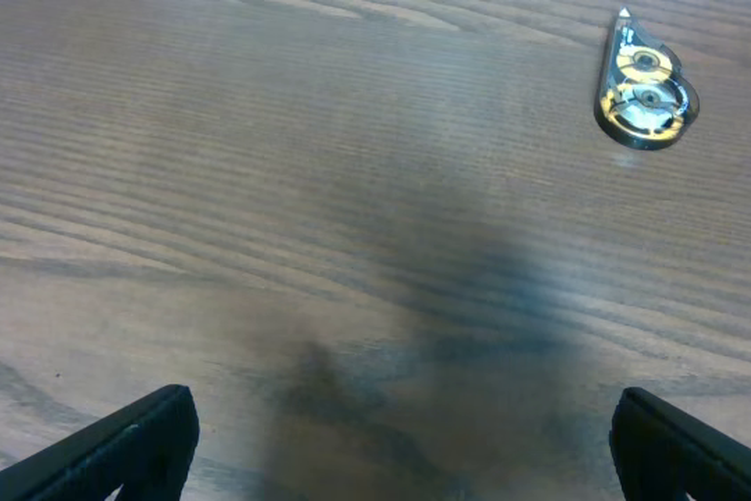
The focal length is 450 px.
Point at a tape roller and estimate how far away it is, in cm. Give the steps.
Position in the image: (645, 99)
Opposite edges: (604, 60), (682, 131)
Span in pixels = √((682 − 604)² + (131 − 60)²) = 105 px
Real span ≈ 5.6 cm
Depth = focal length × real span / span in pixels = 450 × 5.6 / 105 = 24.0 cm
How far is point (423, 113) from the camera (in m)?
0.237
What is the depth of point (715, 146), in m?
0.227
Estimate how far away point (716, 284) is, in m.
0.192
